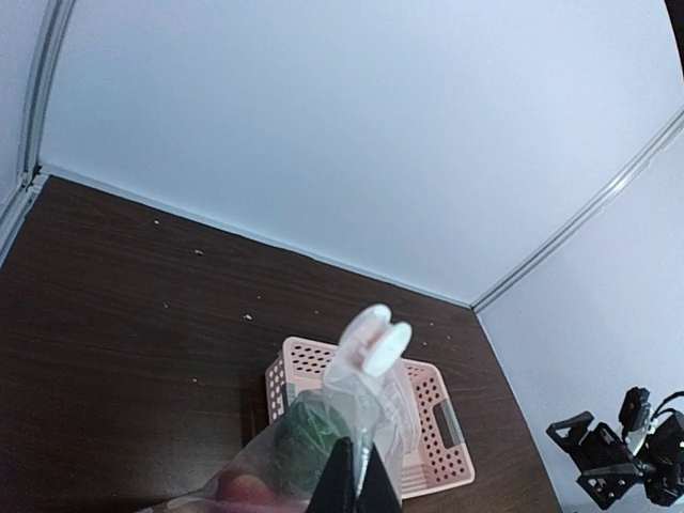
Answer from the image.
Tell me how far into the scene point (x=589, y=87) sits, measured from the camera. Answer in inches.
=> Approx. 23.0 inches.
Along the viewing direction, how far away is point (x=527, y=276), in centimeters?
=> Approx. 100.6 centimeters.
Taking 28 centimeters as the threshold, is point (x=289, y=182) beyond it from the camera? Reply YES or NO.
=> YES.
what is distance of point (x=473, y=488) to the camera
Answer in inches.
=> Approx. 21.7 inches.
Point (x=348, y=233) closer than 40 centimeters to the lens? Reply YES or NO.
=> NO.
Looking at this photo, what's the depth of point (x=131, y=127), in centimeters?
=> Approx. 44.7 centimeters.
